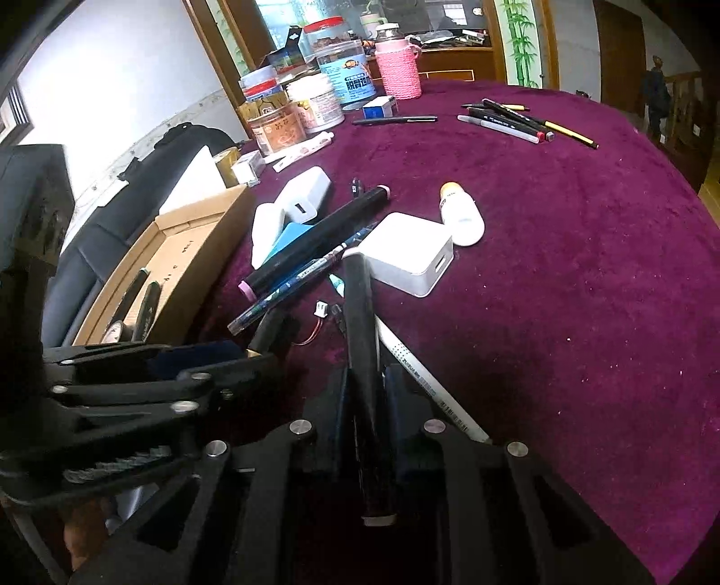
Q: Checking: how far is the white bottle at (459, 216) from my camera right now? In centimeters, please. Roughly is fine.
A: 16 cm
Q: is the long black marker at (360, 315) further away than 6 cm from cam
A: yes
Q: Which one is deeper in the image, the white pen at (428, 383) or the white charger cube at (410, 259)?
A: the white charger cube
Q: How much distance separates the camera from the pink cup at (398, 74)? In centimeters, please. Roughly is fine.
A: 41 cm
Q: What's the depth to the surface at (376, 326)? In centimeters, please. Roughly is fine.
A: 16 cm
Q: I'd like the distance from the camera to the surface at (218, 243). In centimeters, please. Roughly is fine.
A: 23 cm
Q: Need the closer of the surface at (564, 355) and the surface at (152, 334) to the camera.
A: the surface at (564, 355)
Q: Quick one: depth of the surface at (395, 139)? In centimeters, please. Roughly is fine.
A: 32 cm
